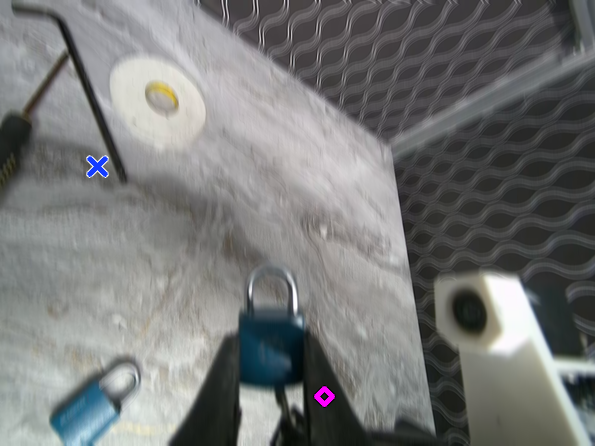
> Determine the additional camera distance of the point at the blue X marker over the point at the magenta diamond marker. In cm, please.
18
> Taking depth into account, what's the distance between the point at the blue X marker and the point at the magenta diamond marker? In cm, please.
30
